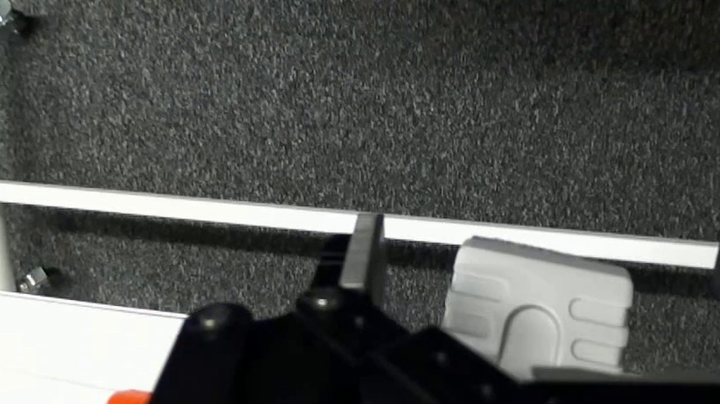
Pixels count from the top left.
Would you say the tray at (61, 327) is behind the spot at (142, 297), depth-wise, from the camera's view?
No
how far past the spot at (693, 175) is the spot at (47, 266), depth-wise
~15.2 inches
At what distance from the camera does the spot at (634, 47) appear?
~30.8 inches
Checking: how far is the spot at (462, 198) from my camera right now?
~35.5 inches
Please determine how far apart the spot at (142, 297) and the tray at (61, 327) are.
~34.3 inches
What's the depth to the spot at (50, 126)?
~43.5 inches
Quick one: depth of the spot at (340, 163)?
~37.4 inches
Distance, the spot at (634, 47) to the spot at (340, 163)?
~18.1 inches
